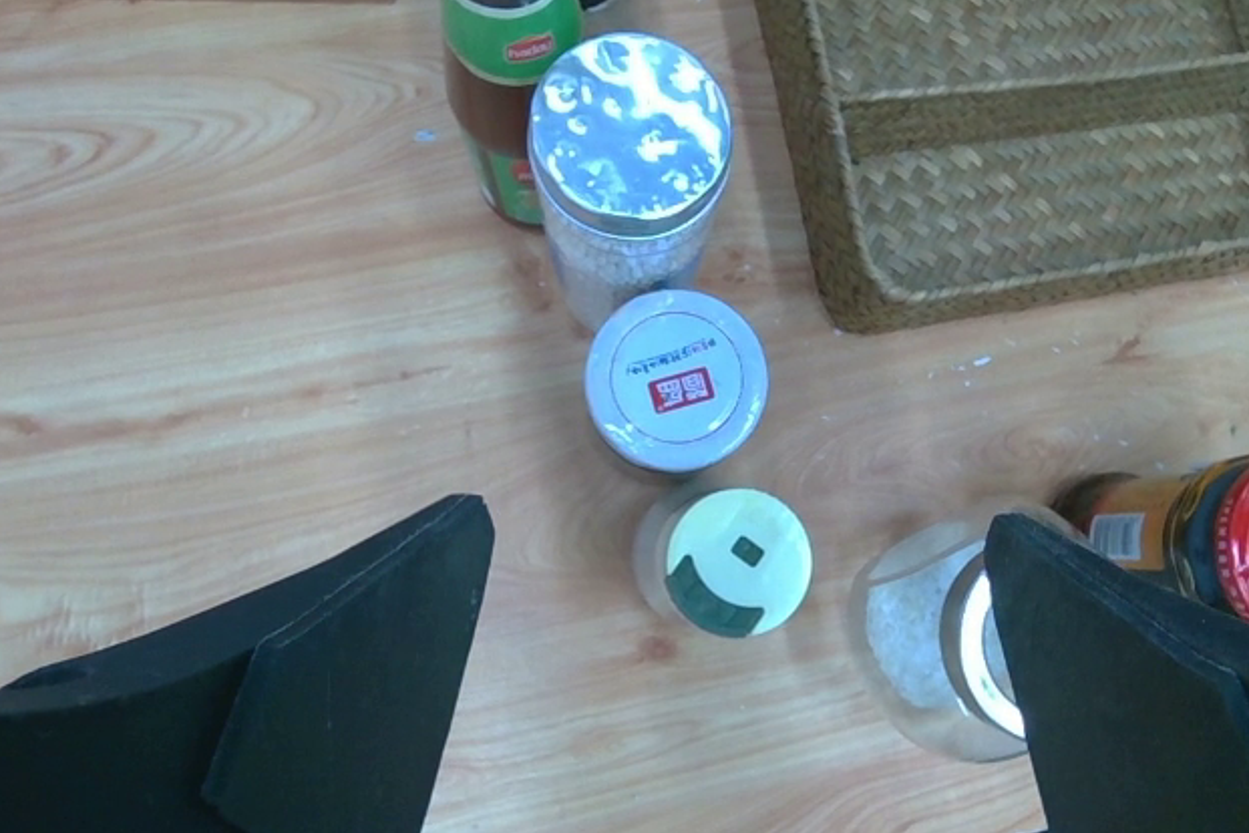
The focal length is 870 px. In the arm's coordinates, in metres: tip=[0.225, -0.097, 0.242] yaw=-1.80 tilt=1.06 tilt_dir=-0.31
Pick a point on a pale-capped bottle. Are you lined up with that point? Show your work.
Pale-capped bottle: at (735, 564)
Where the gripper would land if lowered straight down: (681, 542)
Error right in the picture ≈ 0.017 m
Error up in the picture ≈ -0.006 m
Picture right, in the arm's axes = (cos(yaw), sin(yaw)) = (cos(-1.80), sin(-1.80)) = (-0.227, -0.974)
Picture up, in the arm's axes = (-sin(yaw), cos(yaw)) = (0.974, -0.227)
Move = error right × picture right + error up × picture up = 0.017 × (-0.227, -0.974) + (-0.006) × (0.974, -0.227) = (-0.010, -0.015) m
Target = tip + move = (0.225, -0.097) + (-0.010, -0.015) = (0.215, -0.112) m
Distance to move = √((-0.010)² + (-0.015)²) = 0.018 m
Lined up (within 0.02 m)? 0.018 < 0.02, so yes
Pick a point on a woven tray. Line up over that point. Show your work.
Woven tray: at (1157, 121)
Where the gripper would land if lowered straight down: (681, 542)
Error right in the picture ≈ 0.242 m
Error up in the picture ≈ 0.220 m
Picture right, in the arm's axes = (cos(yaw), sin(yaw)) = (cos(-1.80), sin(-1.80)) = (-0.227, -0.974)
Picture up, in the arm's axes = (-sin(yaw), cos(yaw)) = (0.974, -0.227)
Move = error right × picture right + error up × picture up = 0.242 × (-0.227, -0.974) + 0.220 × (0.974, -0.227) = (0.159, -0.286) m
Target = tip + move = (0.225, -0.097) + (0.159, -0.286) = (0.384, -0.383) m
Distance to move = √(0.159² + (-0.286)²) = 0.327 m
Already lined up (within 0.02 m)? 0.327 ≥ 0.02, so no
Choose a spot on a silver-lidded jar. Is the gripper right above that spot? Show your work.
Silver-lidded jar: at (630, 131)
Where the gripper would land if lowered straight down: (681, 542)
Error right in the picture ≈ -0.021 m
Error up in the picture ≈ 0.110 m
Picture right, in the arm's axes = (cos(yaw), sin(yaw)) = (cos(-1.80), sin(-1.80)) = (-0.227, -0.974)
Picture up, in the arm's axes = (-sin(yaw), cos(yaw)) = (0.974, -0.227)
Move = error right × picture right + error up × picture up = -0.021 × (-0.227, -0.974) + 0.110 × (0.974, -0.227) = (0.112, -0.005) m
Target = tip + move = (0.225, -0.097) + (0.112, -0.005) = (0.337, -0.102) m
Distance to move = √(0.112² + (-0.005)²) = 0.112 m
Lined up (within 0.02 m)? 0.112 ≥ 0.02, so no
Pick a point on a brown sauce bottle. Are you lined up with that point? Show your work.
Brown sauce bottle: at (501, 61)
Where the gripper would land if lowered straight down: (681, 542)
Error right in the picture ≈ -0.059 m
Error up in the picture ≈ 0.135 m
Picture right, in the arm's axes = (cos(yaw), sin(yaw)) = (cos(-1.80), sin(-1.80)) = (-0.227, -0.974)
Picture up, in the arm's axes = (-sin(yaw), cos(yaw)) = (0.974, -0.227)
Move = error right × picture right + error up × picture up = -0.059 × (-0.227, -0.974) + 0.135 × (0.974, -0.227) = (0.145, 0.027) m
Target = tip + move = (0.225, -0.097) + (0.145, 0.027) = (0.370, -0.070) m
Distance to move = √(0.145² + 0.027²) = 0.147 m
Lined up (within 0.02 m)? 0.147 ≥ 0.02, so no
